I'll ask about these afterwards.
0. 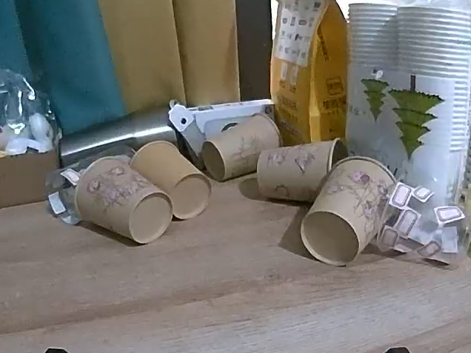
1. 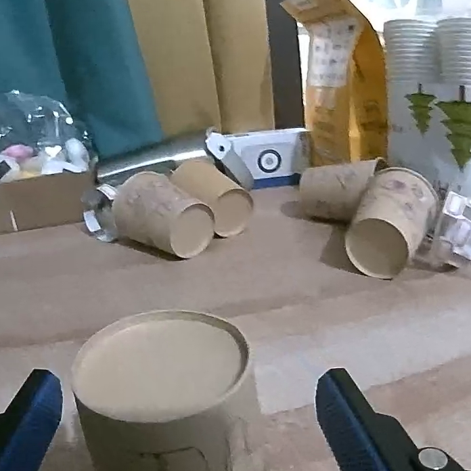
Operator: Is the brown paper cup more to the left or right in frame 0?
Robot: right
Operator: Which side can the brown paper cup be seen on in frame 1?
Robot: left
